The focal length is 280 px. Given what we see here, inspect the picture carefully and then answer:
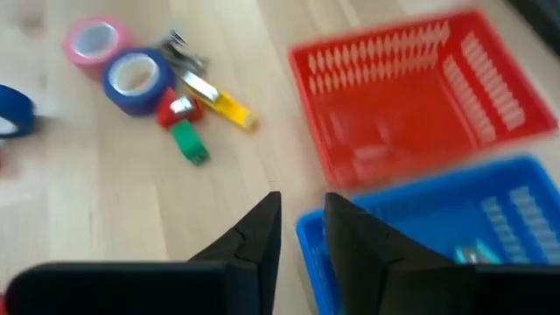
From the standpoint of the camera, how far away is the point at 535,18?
27.1cm

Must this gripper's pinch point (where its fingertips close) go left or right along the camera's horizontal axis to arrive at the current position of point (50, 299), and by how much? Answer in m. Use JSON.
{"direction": "left", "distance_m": 0.038}

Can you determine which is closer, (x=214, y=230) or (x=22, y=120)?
(x=214, y=230)

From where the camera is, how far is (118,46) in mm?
270

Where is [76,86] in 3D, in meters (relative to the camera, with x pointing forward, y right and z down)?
(0.286, -0.205, -0.072)

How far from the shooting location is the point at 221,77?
27.8 cm

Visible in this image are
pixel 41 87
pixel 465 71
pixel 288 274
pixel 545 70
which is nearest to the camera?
pixel 288 274

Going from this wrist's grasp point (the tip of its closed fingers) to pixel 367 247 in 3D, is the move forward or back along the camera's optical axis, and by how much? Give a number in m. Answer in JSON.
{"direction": "back", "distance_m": 0.042}

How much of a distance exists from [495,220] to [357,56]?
6.35 inches

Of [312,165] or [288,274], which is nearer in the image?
[288,274]

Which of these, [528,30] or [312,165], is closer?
[312,165]

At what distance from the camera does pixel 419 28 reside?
0.731ft

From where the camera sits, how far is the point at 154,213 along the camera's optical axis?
0.763ft

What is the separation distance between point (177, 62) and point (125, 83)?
53 millimetres

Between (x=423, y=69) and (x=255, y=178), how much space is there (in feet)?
0.602

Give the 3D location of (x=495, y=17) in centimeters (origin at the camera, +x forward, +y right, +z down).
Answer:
(28.3, 22.0, -14.1)

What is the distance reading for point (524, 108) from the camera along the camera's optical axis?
0.195 metres

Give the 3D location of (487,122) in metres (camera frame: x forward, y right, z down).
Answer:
(0.225, 0.168, -0.027)

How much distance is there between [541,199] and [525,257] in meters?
0.045

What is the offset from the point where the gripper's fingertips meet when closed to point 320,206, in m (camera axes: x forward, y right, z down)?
(0.117, 0.024, 0.021)

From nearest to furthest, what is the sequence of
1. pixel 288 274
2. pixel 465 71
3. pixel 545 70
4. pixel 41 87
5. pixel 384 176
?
pixel 384 176
pixel 288 274
pixel 465 71
pixel 545 70
pixel 41 87

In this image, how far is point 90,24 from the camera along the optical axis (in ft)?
0.924

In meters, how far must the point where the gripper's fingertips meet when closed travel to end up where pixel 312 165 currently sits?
0.131

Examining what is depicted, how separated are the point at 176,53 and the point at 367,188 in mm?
218

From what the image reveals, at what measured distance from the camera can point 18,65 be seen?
301 millimetres

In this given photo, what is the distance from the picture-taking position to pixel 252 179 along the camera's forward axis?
0.238 m

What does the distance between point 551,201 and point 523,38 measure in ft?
0.637
